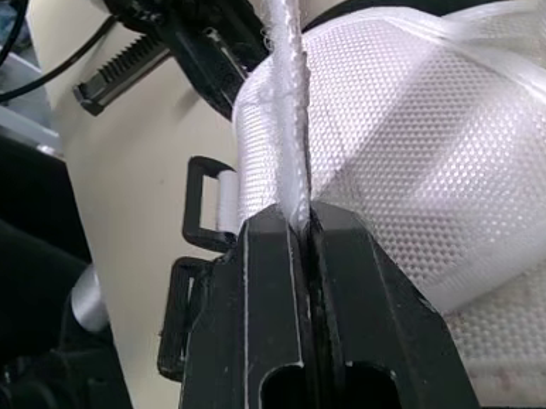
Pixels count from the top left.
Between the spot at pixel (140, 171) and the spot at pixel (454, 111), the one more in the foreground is the spot at pixel (454, 111).
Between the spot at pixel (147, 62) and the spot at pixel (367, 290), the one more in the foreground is the spot at pixel (367, 290).
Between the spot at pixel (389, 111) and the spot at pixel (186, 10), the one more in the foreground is the spot at pixel (389, 111).
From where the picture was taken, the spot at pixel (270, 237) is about 3.1 in away.
